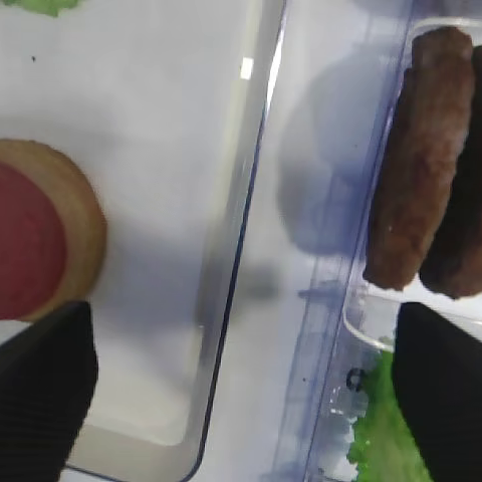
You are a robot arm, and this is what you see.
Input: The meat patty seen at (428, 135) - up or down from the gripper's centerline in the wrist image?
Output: I'd say up.
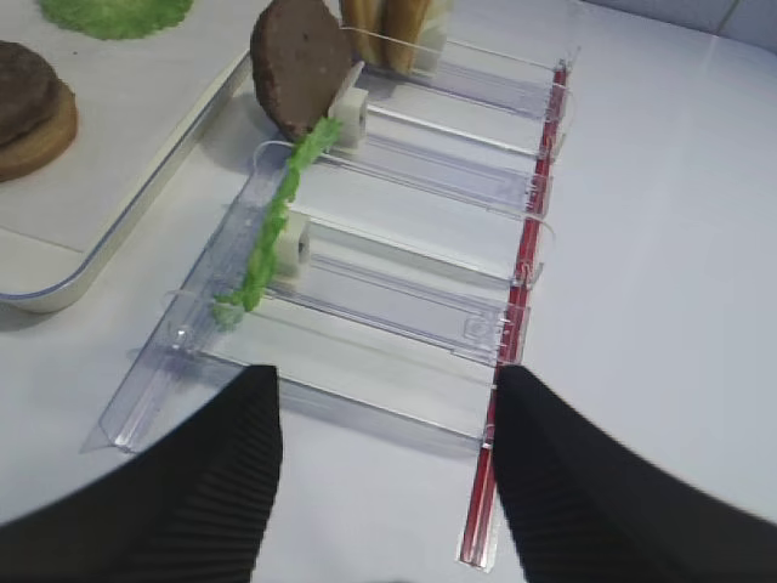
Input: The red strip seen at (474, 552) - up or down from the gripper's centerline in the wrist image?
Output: I'd say down.
